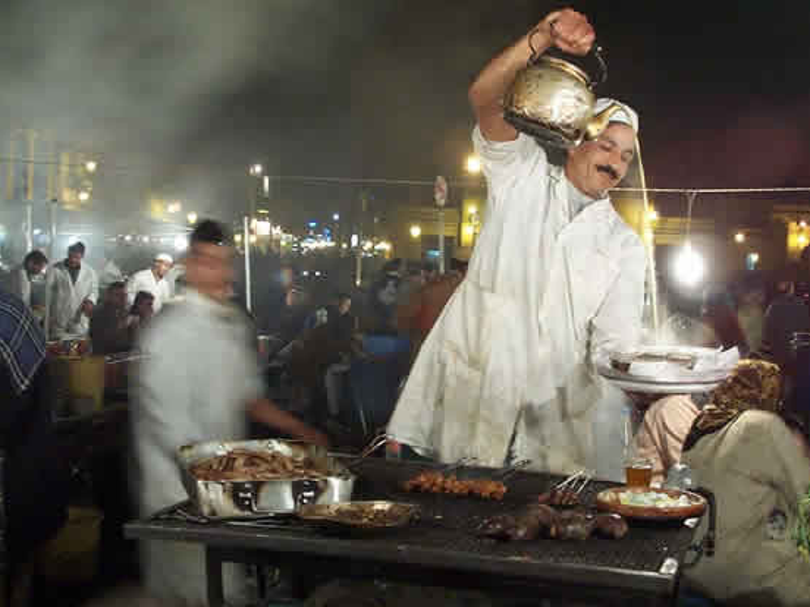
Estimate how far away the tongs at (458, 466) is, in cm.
362.1
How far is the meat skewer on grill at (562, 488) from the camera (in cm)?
317.2
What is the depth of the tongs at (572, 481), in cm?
339.8
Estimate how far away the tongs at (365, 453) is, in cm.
379.5
